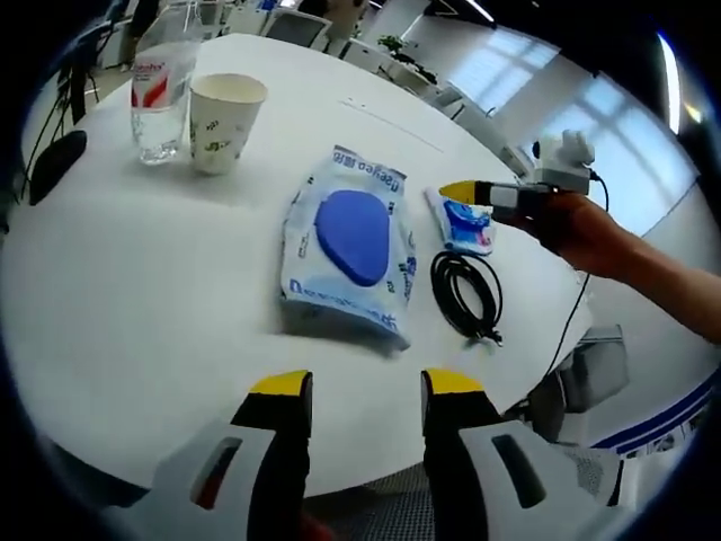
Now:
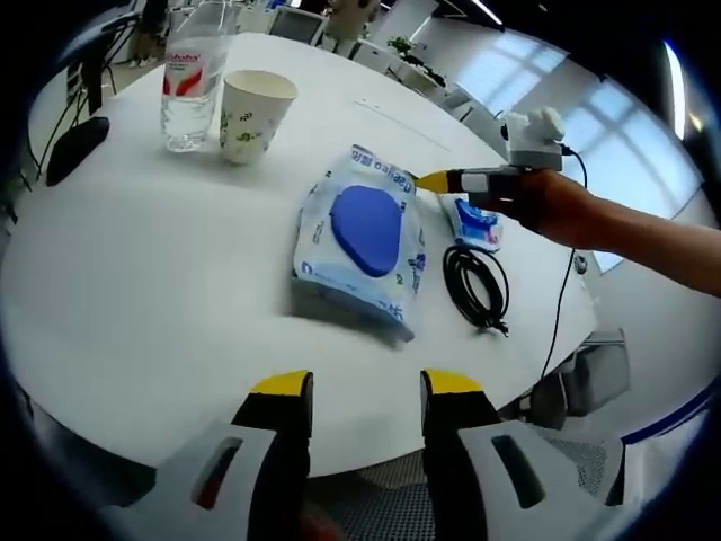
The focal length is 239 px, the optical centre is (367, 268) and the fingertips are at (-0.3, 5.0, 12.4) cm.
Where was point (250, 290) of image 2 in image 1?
[233, 308]
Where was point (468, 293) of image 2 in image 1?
[458, 302]
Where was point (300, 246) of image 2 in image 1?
[286, 262]
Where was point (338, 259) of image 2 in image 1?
[326, 272]
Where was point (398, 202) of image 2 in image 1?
[385, 203]
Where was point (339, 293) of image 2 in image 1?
[331, 310]
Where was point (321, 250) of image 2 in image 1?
[308, 264]
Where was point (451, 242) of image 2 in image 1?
[440, 248]
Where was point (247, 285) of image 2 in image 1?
[229, 304]
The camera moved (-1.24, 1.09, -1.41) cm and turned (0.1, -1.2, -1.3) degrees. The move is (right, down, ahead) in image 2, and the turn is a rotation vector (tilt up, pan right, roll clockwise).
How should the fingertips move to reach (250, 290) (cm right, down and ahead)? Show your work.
In image 1: (233, 308)
Lens distortion: too large to triangulate
Estimated depth: about 14.6 cm
Right of the camera: about -7.9 cm
Down from the camera: about 1.4 cm
Offset = (right, down, depth) - fingertips = (-7.9, 1.4, 14.6) - (-0.3, 5.0, 12.4) = (-7.6, -3.6, 2.2) cm
Would the fingertips close on that exact spot? no
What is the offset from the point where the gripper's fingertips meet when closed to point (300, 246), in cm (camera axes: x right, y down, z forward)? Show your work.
In image 1: (286, 262)
Lens distortion: too large to triangulate
Estimated depth: about 16.9 cm
Right of the camera: about -4.9 cm
Down from the camera: about -1.6 cm
Offset = (right, down, depth) - fingertips = (-4.9, -1.6, 16.9) - (-0.3, 5.0, 12.4) = (-4.6, -6.6, 4.5) cm
Would the fingertips close on that exact spot? no
